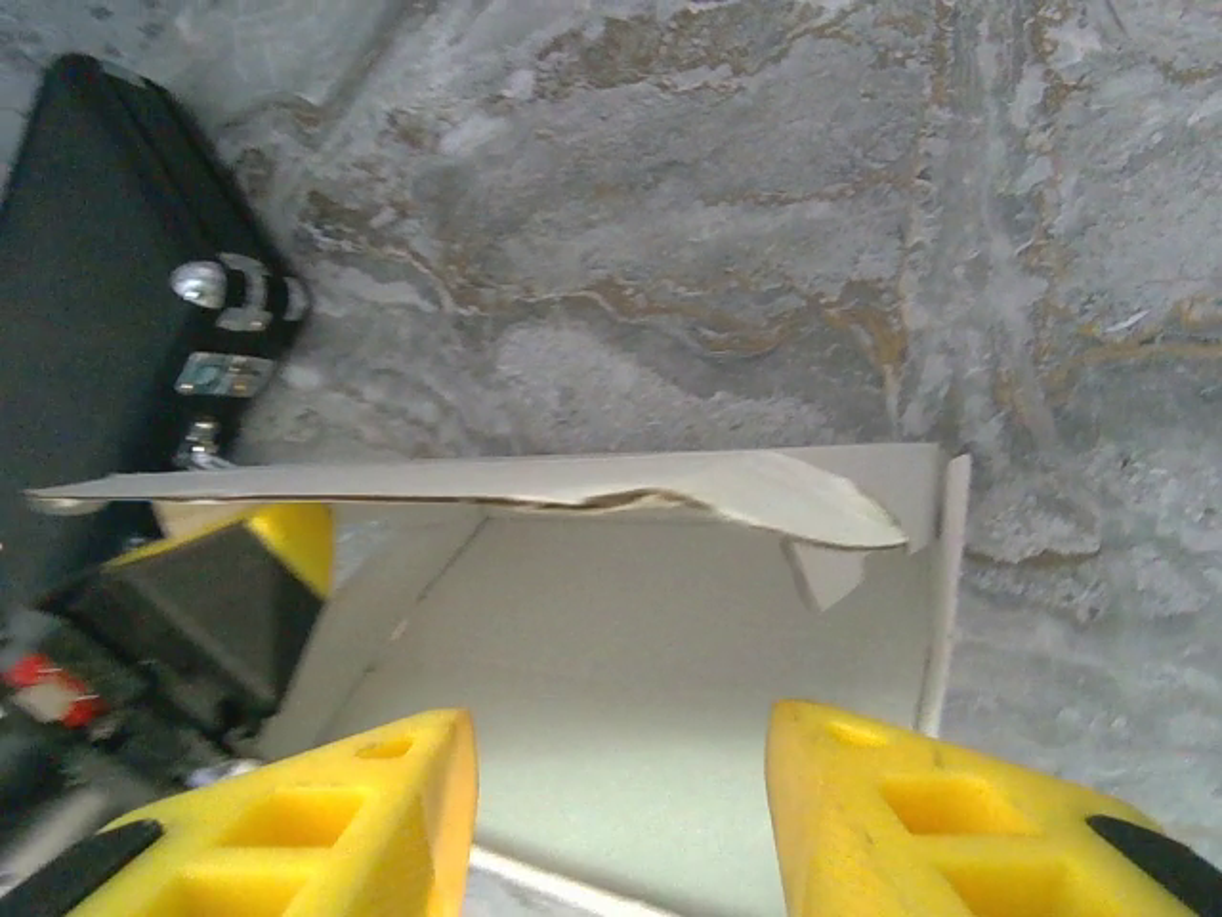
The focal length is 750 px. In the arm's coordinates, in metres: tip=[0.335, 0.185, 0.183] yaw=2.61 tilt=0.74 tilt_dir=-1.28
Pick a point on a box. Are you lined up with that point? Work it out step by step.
Box: pixel (621, 610)
Where the gripper would land, going straight down: (912, 587)
Offset right in the picture: about -0.089 m
Offset up in the picture: about -0.010 m
Picture right, in the arm's axes = (cos(yaw), sin(yaw)) = (cos(2.61), sin(2.61)) = (-0.862, 0.507)
Picture up, in the arm's axes = (-sin(yaw), cos(yaw)) = (-0.507, -0.862)
Move = offset right * picture right + offset up * picture up = -0.089 * (-0.862, 0.507) + (-0.010) * (-0.507, -0.862) = (0.082, -0.037) m
Target = tip + move = (0.335, 0.185) + (0.082, -0.037) = (0.417, 0.148) m
Distance to move = sqrt(0.082^2 + (-0.037)^2) = 0.090 m
Lined up (within 0.02 m)? 0.090 >= 0.02, so no
